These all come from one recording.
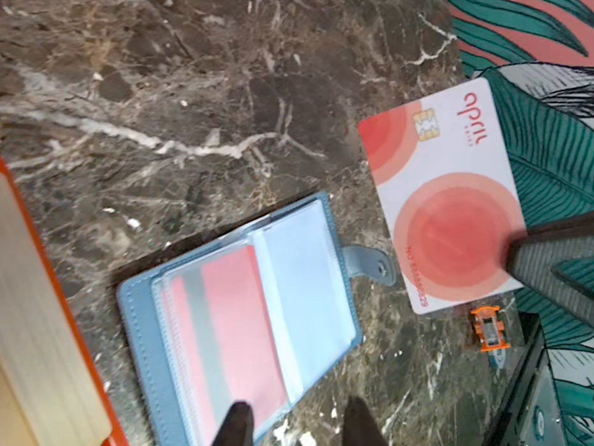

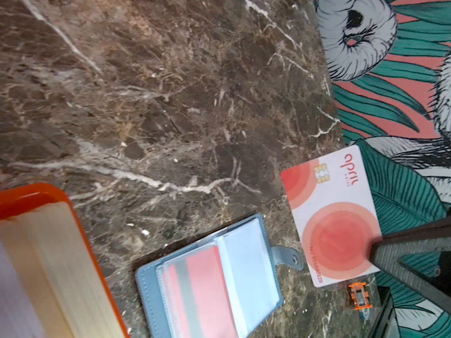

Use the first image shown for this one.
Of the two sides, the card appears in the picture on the right.
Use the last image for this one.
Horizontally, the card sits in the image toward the right.
